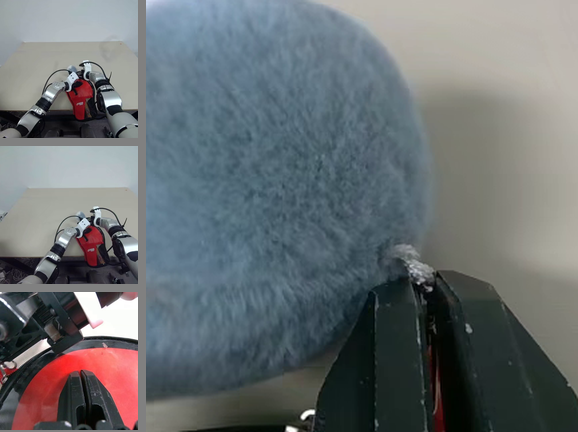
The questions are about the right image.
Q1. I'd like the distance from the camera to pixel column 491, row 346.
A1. Roughly 68 mm.

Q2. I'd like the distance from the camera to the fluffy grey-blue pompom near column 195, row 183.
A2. Roughly 77 mm.

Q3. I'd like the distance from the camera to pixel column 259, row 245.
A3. Roughly 79 mm.

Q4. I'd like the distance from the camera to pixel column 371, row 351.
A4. Roughly 70 mm.

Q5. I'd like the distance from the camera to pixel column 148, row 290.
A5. Roughly 75 mm.

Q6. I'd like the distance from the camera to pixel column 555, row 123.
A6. Roughly 146 mm.

